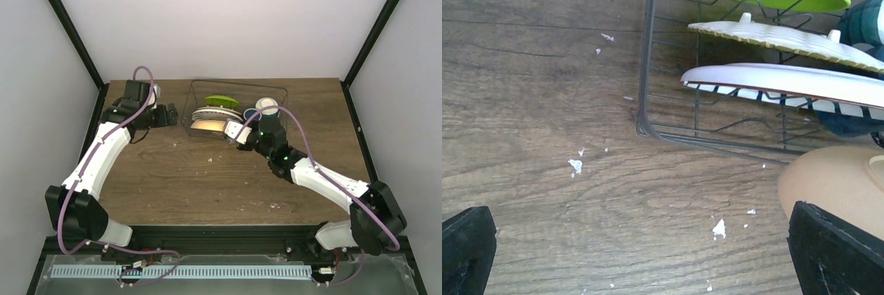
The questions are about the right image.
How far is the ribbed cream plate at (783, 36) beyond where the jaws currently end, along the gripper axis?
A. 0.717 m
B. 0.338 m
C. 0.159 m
C. 0.159 m
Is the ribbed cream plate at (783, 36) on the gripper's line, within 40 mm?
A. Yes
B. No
B. No
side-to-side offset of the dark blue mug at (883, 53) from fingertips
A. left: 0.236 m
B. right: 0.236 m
B. right: 0.236 m
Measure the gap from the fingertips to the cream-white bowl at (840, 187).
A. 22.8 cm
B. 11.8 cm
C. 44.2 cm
B. 11.8 cm
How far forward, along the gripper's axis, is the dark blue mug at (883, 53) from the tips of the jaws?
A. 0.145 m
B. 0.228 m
B. 0.228 m
